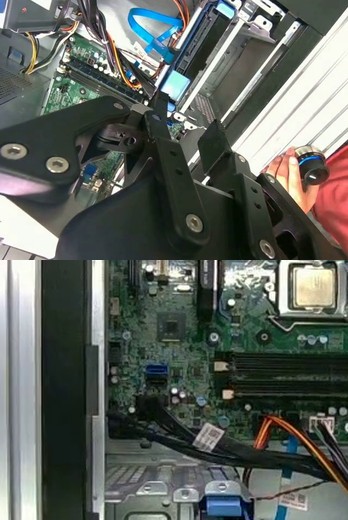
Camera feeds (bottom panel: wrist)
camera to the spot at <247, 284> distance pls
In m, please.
The camera is 0.376m from the spot at <247, 284>.
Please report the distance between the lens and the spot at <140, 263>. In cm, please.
It's roughly 37.3cm from the lens.
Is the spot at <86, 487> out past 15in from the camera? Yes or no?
No.
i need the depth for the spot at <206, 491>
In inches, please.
The camera is 9.0in from the spot at <206, 491>.
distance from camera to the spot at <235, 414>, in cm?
37.0cm from the camera.
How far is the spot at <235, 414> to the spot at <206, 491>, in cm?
Roughly 14.8cm.
